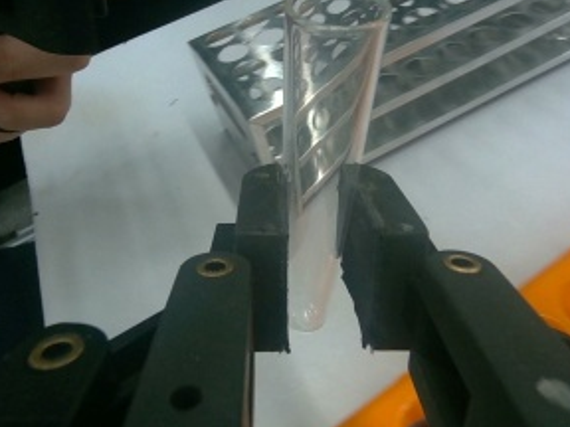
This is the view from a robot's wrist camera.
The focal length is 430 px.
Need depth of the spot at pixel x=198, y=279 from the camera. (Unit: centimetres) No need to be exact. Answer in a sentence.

Looking through the camera, the spot at pixel x=198, y=279 is about 7 cm away.

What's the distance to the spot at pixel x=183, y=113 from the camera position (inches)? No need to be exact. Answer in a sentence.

The distance from the camera to the spot at pixel x=183, y=113 is 14 in.

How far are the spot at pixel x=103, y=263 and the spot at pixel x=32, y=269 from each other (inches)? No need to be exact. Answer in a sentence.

The vector from the spot at pixel x=103, y=263 to the spot at pixel x=32, y=269 has a length of 5 in.

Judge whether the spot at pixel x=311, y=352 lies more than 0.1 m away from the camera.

Yes

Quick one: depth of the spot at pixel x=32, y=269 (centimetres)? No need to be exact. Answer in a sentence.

In this image, the depth of the spot at pixel x=32, y=269 is roughly 34 cm.

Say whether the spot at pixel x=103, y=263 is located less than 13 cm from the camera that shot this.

No

